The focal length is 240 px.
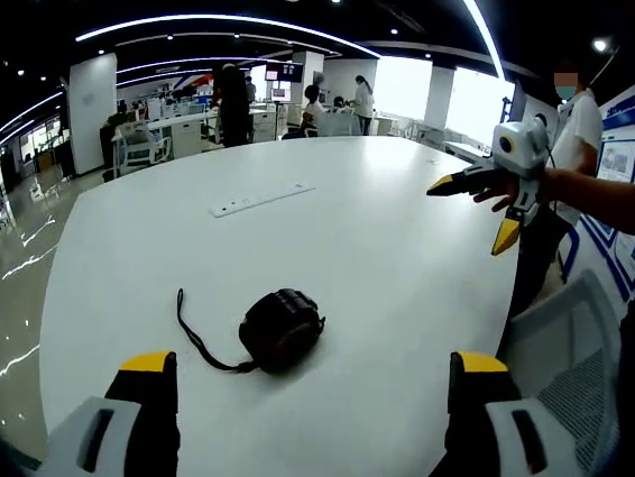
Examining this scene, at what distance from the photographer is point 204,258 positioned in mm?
371

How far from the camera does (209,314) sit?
0.281m

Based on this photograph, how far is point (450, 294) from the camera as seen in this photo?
0.349 metres

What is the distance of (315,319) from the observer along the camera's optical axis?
0.234 m

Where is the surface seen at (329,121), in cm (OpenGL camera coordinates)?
(7.9, 81.3, -150.5)

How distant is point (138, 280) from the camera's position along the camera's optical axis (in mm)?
305

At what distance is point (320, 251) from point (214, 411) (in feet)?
0.996

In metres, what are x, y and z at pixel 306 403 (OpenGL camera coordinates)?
(-0.012, -0.170, -0.202)

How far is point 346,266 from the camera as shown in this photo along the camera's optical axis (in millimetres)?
391

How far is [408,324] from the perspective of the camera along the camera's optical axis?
0.973ft

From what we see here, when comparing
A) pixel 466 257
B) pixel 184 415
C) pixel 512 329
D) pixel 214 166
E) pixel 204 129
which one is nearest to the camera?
pixel 184 415

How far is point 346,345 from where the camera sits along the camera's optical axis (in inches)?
10.53

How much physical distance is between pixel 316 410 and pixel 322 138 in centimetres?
136.2

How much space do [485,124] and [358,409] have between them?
5.685 m

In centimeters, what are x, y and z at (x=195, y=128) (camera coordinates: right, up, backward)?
(-153.5, 139.3, -246.7)

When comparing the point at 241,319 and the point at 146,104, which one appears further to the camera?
the point at 146,104

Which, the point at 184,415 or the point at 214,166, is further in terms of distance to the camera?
the point at 214,166

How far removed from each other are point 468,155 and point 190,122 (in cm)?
355.7

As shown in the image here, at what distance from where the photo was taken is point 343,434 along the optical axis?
174 mm

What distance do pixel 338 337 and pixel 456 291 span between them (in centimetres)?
23.5

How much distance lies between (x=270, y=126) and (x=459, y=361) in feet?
11.994

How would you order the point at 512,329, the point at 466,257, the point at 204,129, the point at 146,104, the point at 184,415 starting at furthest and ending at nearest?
the point at 146,104
the point at 204,129
the point at 466,257
the point at 512,329
the point at 184,415
